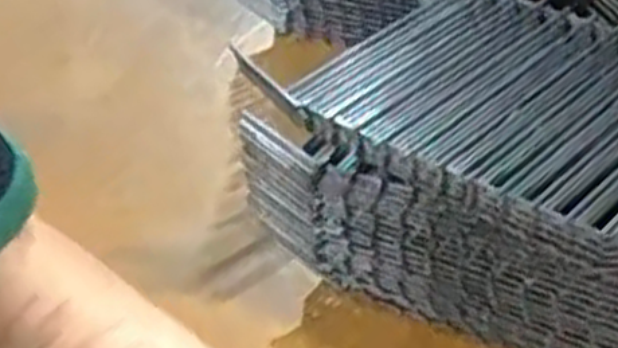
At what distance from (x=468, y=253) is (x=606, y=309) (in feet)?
0.28

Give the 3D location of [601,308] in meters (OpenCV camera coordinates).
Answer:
(0.155, 0.072, 0.556)

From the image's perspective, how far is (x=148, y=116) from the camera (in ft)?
3.12

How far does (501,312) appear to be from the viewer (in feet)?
2.01

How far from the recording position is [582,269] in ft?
1.77

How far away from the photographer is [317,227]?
663 millimetres

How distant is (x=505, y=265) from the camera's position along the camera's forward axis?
58.3cm

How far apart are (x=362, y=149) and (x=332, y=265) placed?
10.2cm

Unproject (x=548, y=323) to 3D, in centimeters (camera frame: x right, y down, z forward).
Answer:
(13.5, 8.5, 59.3)

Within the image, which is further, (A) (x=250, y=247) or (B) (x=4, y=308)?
(A) (x=250, y=247)

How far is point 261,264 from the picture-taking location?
0.76m

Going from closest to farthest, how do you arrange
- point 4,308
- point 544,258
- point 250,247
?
point 4,308 → point 544,258 → point 250,247

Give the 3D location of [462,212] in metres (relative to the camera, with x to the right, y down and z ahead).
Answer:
(0.084, 0.022, 0.578)

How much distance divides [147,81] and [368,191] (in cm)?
42.8

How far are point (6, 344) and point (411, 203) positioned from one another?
0.31 meters

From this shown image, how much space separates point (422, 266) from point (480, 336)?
5.6cm

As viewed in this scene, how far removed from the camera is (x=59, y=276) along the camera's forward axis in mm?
350

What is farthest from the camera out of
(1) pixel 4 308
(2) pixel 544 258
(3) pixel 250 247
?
(3) pixel 250 247

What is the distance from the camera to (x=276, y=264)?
0.75 meters

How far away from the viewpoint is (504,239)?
1.866ft

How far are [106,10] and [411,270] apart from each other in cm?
60.4

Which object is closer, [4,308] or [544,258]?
[4,308]
